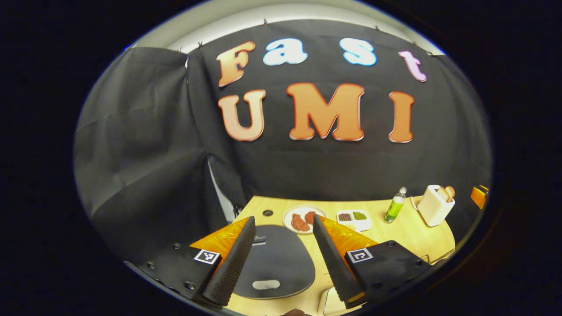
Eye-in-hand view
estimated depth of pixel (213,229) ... 41 in
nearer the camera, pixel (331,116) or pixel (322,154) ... pixel (331,116)
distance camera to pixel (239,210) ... 48 in
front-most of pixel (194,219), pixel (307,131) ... pixel (307,131)
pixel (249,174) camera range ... 36 in
